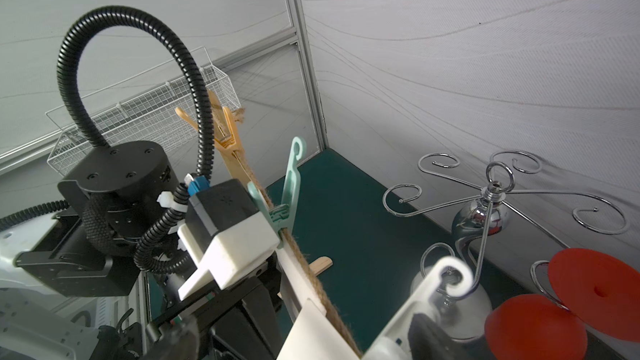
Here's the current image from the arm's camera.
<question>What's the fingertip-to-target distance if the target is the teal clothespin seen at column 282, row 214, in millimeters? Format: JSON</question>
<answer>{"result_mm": 66}</answer>
